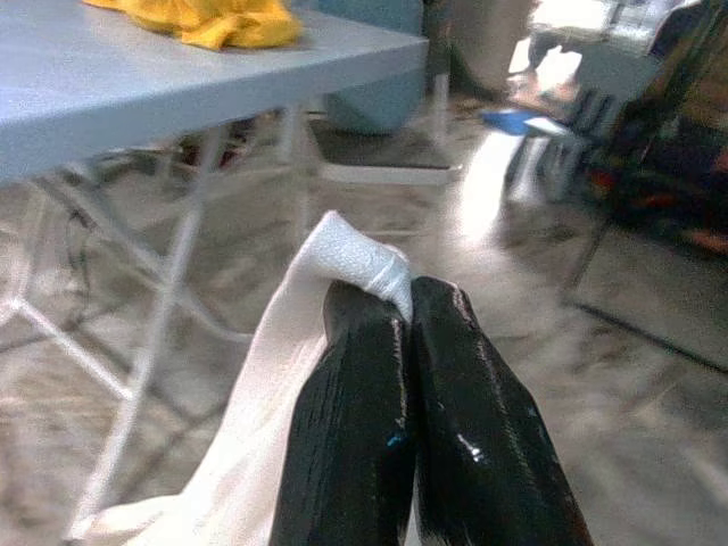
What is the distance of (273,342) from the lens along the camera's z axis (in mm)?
110

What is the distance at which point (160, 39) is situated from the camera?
490 mm

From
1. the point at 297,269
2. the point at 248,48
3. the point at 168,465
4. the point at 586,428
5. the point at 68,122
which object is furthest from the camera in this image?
the point at 586,428

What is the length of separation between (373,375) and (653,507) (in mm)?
1092

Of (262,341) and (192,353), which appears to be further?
(192,353)

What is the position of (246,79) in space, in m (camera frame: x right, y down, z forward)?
(-0.112, -0.183, 0.432)

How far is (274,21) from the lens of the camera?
0.502 m

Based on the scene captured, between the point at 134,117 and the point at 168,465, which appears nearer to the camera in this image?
the point at 134,117

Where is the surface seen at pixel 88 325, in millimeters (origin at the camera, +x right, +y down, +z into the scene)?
(-619, 113, 1029)

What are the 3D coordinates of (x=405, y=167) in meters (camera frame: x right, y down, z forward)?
(0.088, -0.242, 1.047)

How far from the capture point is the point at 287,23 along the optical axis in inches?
20.16

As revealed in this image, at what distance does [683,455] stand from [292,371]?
1.196m

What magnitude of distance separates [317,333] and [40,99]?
0.337m

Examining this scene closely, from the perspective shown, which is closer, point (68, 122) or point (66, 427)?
point (68, 122)

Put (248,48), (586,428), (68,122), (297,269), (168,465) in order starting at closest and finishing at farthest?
(297,269)
(68,122)
(248,48)
(168,465)
(586,428)

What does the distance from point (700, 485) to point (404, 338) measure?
3.903 ft

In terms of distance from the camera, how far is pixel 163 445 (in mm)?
825

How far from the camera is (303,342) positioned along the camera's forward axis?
105 millimetres

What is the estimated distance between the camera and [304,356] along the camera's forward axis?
10.6 centimetres

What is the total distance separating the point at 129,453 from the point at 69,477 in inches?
3.82

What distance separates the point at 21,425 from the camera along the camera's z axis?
84.6 cm

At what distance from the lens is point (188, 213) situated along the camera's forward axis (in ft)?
2.264

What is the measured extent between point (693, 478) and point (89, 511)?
113.3 cm
